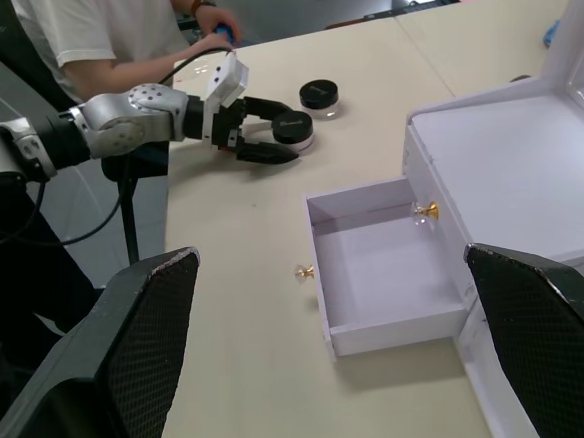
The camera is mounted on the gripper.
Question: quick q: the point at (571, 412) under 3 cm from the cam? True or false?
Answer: False

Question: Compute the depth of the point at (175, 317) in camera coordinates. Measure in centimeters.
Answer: 8.4

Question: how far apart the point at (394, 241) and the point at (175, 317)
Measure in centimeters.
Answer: 32.6

